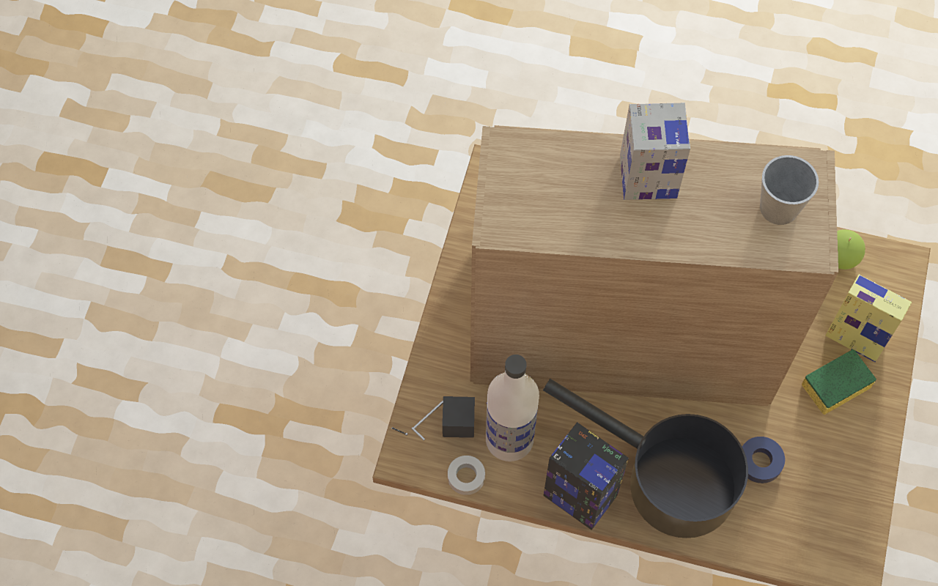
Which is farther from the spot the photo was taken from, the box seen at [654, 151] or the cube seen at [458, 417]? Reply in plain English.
The cube is deeper.
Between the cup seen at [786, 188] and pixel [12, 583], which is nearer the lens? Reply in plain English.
Going with the cup seen at [786, 188].
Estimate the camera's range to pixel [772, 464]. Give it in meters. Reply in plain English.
Around 2.32 m.
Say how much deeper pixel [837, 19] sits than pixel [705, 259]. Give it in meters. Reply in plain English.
1.54 m.
